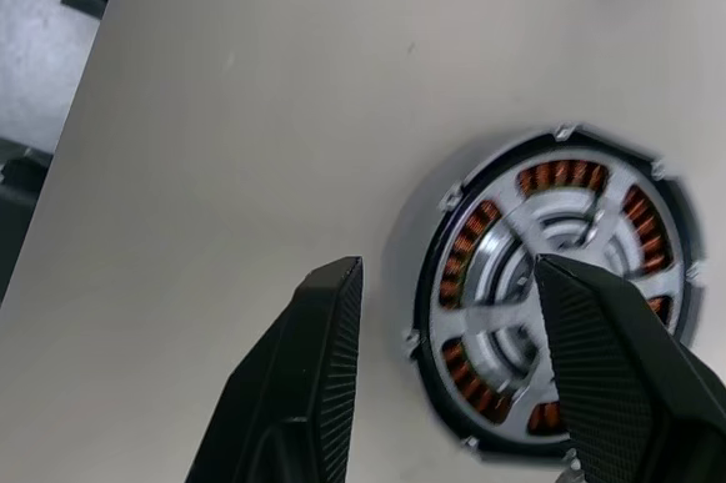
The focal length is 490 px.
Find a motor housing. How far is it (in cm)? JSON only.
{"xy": [500, 320], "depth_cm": 13.5}
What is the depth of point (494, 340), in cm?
13.5
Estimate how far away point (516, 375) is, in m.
0.14
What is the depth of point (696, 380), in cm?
6.3
